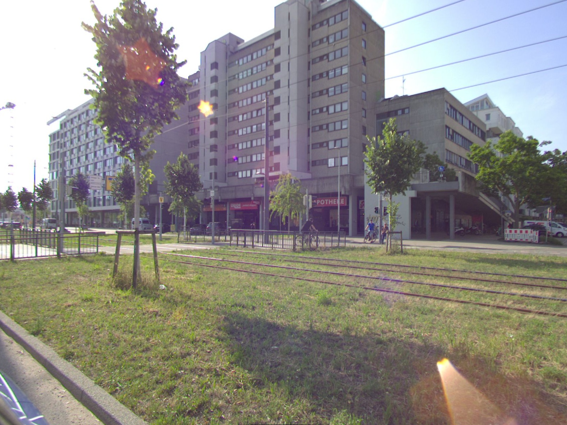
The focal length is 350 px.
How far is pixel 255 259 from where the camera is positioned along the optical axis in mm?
14407

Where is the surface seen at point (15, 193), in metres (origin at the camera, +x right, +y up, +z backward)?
(-45.66, 3.11, -60.92)

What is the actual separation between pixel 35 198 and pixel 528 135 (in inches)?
2247

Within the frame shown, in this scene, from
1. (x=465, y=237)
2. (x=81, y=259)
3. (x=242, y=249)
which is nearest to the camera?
(x=81, y=259)

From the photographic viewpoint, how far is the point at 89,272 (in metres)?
10.5

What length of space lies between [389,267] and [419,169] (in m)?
5.97

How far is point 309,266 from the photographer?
12.1m

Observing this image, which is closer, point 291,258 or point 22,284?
point 22,284

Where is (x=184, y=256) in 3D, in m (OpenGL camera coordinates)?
(-4.17, -1.82, -15.04)

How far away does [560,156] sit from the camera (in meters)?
57.4

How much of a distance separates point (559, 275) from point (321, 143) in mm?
48384

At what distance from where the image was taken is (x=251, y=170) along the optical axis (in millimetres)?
67732

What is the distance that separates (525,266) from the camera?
1168 cm

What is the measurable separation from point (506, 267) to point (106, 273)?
12378 mm

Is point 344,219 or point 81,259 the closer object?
point 81,259

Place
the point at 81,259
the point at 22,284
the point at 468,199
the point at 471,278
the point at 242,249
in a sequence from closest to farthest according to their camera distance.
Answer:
the point at 22,284 < the point at 471,278 < the point at 81,259 < the point at 242,249 < the point at 468,199

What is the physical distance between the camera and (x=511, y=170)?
29.5 metres

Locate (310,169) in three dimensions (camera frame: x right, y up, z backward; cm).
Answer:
(449, 680, -5801)

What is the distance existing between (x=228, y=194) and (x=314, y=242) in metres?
34.8

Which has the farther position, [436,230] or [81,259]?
[436,230]

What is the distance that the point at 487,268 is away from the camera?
11362 millimetres

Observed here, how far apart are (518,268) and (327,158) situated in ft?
150

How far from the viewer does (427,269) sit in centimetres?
1136
